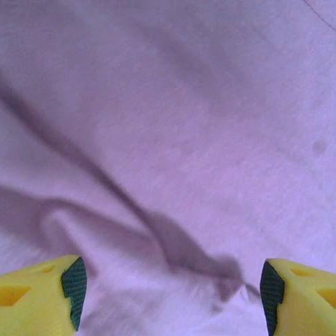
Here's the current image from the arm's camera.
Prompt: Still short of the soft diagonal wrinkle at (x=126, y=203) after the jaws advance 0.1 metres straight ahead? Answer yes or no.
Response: no

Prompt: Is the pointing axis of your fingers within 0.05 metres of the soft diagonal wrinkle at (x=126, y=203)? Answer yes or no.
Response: yes

